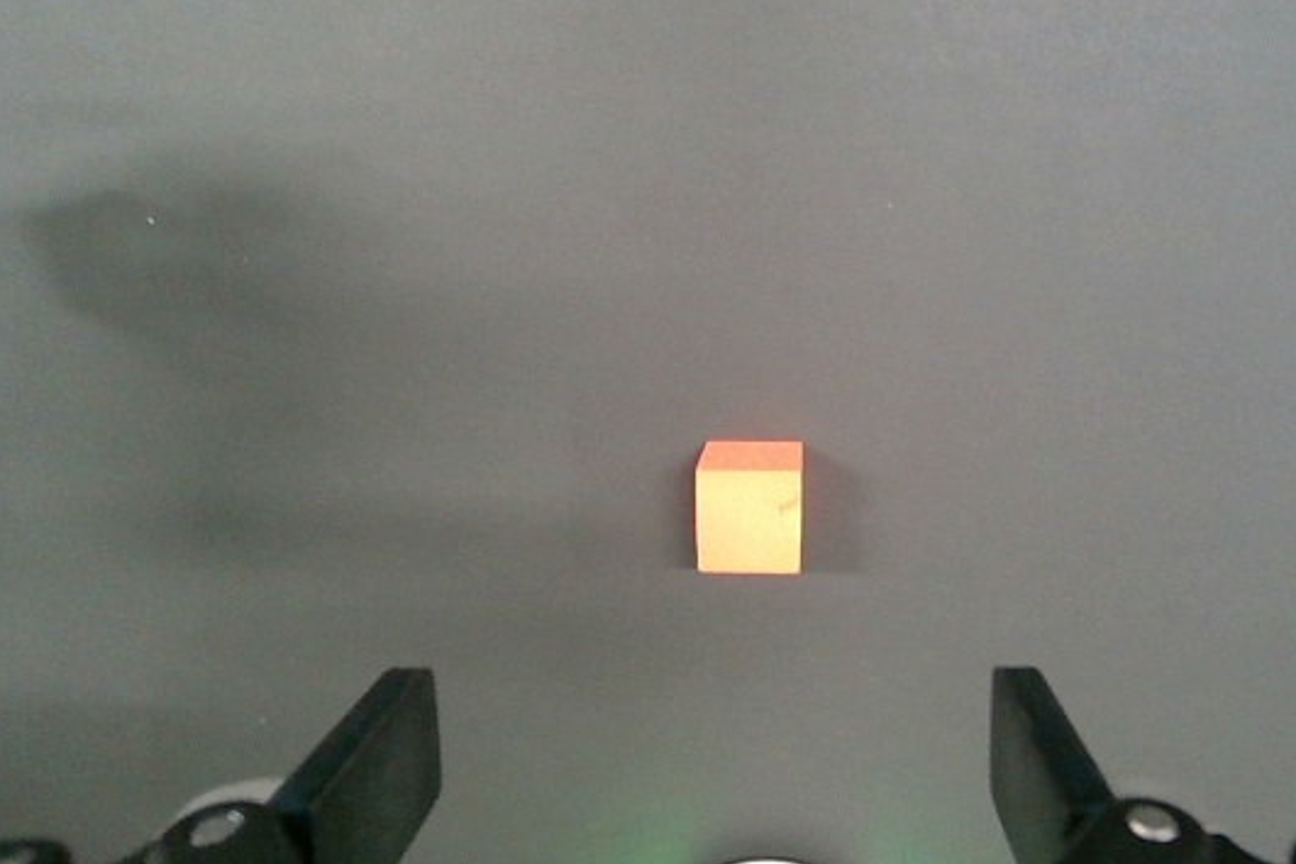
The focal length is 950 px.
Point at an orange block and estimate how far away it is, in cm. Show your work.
Position in the image: (748, 479)
Edge pixels: (749, 442), (749, 572)
Size in pixels = 572 - 442 = 130 px
Real size ≈ 7.7 cm
Depth = focal length · real size / size in pixels = 950 · 7.7 / 130 = 56.3 cm
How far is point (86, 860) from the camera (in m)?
0.683
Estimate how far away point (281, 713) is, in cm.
65.3
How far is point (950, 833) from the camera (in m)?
0.641
